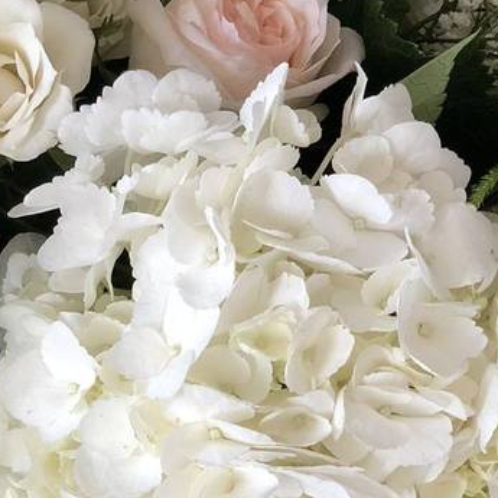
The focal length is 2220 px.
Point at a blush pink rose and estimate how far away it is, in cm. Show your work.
Location: (246, 29)
Opposite edges: (133, 20), (361, 41)
Size in the image = √((361 - 133)² + (41 - 20)²) = 229 px
Physical size ≈ 7.3 cm
Distance = focal length × physical size / size in the image = 2220 × 7.3 / 229 = 70.8 cm
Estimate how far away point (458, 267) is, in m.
0.642
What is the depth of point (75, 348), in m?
0.636
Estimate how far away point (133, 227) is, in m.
0.644
